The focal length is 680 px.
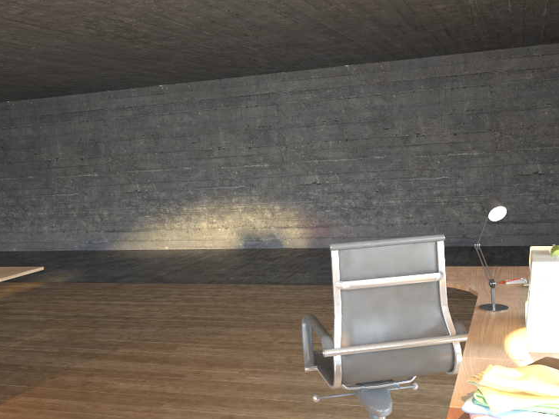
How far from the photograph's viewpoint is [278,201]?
1010 centimetres

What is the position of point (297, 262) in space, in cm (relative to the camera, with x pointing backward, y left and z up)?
(-879, -24, -68)

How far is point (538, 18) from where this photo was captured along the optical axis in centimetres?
665

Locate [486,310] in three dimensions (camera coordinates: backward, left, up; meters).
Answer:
(-2.50, -0.75, -0.36)

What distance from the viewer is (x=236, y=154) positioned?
1025 cm

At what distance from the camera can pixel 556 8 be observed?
245 inches

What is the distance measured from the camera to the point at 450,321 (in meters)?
2.60

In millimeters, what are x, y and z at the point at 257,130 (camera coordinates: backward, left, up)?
(-10097, 334, 1186)

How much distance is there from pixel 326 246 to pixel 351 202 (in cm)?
74

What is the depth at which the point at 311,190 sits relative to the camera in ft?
32.5

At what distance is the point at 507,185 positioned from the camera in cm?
902

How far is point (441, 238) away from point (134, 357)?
288 cm

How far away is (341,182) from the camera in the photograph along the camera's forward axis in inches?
384

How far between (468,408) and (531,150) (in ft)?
26.3

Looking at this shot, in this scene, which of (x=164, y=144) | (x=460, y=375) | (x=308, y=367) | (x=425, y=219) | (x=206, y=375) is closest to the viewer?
(x=460, y=375)

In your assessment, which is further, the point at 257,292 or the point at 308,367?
the point at 257,292

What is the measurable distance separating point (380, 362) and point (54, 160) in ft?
32.3

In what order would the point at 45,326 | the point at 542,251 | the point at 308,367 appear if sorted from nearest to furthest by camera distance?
the point at 542,251 → the point at 308,367 → the point at 45,326

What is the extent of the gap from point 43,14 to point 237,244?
581 cm

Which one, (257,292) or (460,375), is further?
(257,292)

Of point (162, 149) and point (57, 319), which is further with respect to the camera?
point (162, 149)

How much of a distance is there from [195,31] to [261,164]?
13.6 feet

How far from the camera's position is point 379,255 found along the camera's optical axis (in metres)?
2.55
